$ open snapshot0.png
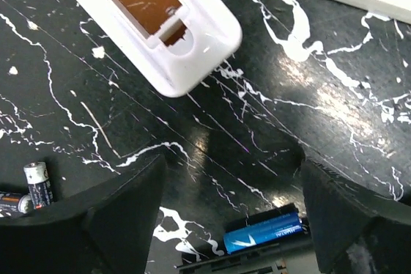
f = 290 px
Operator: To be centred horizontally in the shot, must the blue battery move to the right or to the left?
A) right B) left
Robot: B
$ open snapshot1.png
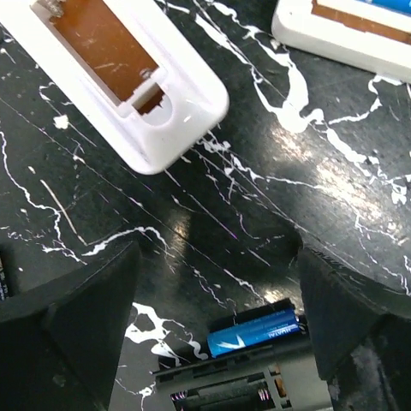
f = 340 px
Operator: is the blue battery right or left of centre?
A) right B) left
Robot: A
